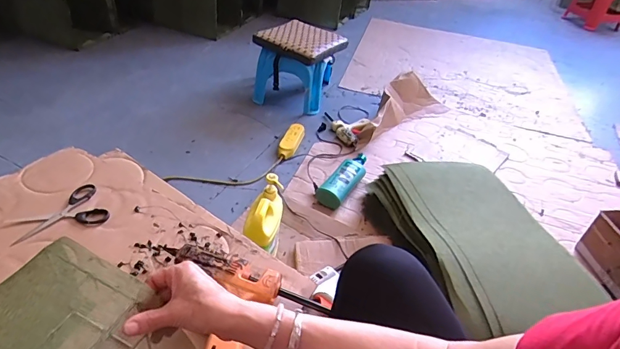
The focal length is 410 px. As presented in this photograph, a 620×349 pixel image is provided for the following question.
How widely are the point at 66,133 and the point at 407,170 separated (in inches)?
43.18

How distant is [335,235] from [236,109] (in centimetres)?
76.0

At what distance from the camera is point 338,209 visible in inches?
48.73

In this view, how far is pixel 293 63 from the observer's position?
1518mm

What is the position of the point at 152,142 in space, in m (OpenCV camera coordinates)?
(-0.541, -0.110, 1.368)

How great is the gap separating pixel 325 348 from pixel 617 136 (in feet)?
6.350

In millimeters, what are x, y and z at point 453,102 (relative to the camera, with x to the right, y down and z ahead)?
(639, -322, 1868)

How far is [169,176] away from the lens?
4.198 ft

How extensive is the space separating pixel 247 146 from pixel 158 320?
1082 millimetres

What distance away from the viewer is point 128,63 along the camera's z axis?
170.5 centimetres

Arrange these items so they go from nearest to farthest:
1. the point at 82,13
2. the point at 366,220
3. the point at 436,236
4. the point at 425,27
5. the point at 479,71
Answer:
the point at 436,236 → the point at 366,220 → the point at 82,13 → the point at 479,71 → the point at 425,27

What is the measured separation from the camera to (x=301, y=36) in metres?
1.583

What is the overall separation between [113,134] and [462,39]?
6.803 ft

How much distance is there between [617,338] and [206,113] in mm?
1501

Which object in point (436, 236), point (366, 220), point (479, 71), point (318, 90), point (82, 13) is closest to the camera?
point (436, 236)

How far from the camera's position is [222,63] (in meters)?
1.928

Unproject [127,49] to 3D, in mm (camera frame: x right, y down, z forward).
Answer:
(-898, -612, 1953)

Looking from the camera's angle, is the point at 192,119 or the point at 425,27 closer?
the point at 192,119

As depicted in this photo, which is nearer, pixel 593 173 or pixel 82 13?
pixel 593 173

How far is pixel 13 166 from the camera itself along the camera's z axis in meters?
1.217

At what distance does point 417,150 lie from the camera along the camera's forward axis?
1.524 meters

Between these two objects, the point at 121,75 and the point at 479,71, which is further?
the point at 479,71

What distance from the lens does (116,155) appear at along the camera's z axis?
0.784 meters
